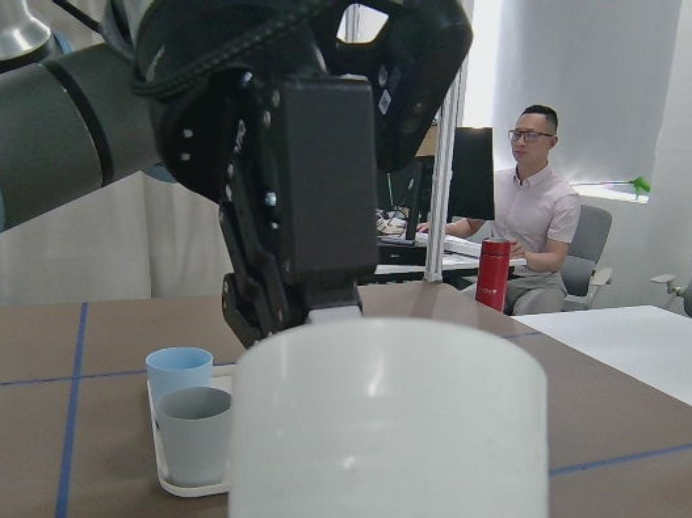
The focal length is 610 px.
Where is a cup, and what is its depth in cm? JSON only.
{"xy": [194, 459], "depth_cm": 59.5}
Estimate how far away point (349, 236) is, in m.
0.219
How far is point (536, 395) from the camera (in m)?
0.158
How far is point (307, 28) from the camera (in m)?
0.255
